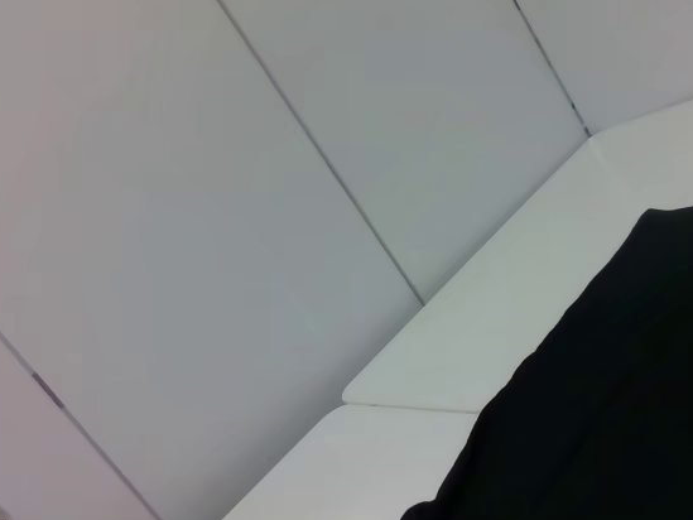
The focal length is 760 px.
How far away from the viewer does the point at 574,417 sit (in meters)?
0.56

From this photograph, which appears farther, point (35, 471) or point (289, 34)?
point (289, 34)

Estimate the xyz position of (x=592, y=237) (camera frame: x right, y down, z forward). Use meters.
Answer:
(0.262, -0.024, 0.808)

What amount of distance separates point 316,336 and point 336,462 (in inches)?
7.93

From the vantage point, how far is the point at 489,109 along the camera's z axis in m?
1.03

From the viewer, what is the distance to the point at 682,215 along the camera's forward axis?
72.5 cm

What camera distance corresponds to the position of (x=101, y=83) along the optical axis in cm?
78.9

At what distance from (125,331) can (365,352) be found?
0.28m

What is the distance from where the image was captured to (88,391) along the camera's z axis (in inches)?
31.05

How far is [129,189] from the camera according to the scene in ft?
2.63

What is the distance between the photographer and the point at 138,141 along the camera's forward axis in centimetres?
80.6

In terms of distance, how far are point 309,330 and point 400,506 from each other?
1.079 feet

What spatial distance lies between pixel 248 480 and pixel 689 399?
0.52 meters

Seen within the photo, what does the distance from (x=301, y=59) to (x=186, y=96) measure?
14.7 cm

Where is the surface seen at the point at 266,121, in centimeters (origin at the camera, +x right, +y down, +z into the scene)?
(-9.0, -15.7, 87.3)

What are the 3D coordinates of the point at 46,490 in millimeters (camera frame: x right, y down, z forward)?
(-294, 226, 769)

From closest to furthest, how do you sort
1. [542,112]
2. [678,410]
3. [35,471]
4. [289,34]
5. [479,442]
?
[678,410], [479,442], [35,471], [289,34], [542,112]

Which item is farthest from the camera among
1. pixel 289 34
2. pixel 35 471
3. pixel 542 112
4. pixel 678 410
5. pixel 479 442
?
pixel 542 112

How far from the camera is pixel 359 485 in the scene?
26.08 inches

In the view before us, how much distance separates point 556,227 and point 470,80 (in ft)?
0.82

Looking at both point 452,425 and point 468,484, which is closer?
point 468,484

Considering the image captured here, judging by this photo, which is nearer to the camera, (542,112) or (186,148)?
(186,148)

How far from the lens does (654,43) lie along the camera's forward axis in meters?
0.97
